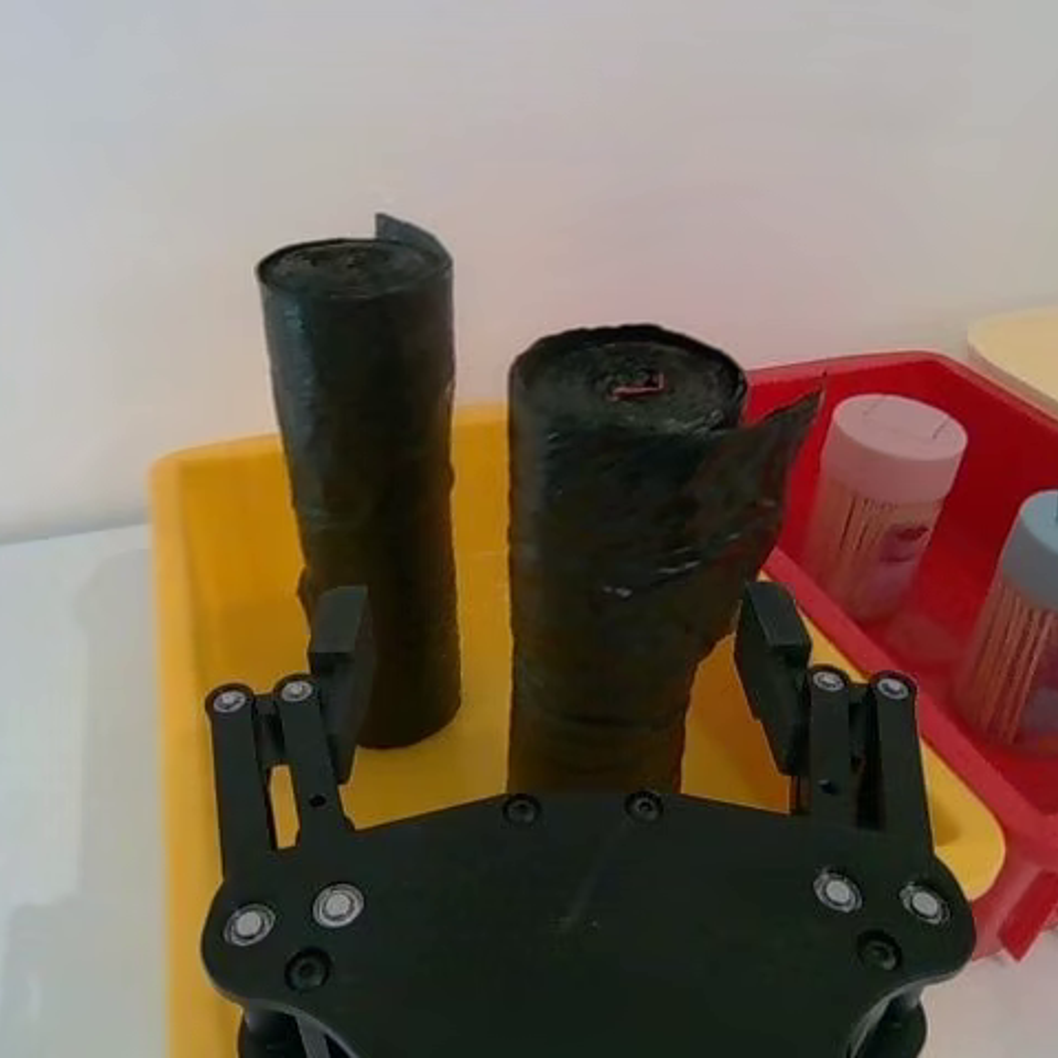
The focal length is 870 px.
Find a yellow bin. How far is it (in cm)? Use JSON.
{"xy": [223, 523], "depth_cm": 33.2}
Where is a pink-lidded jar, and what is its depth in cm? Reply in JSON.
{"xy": [893, 450], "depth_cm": 31.8}
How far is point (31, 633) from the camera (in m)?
0.340
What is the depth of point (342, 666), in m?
0.154
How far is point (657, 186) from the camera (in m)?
0.412
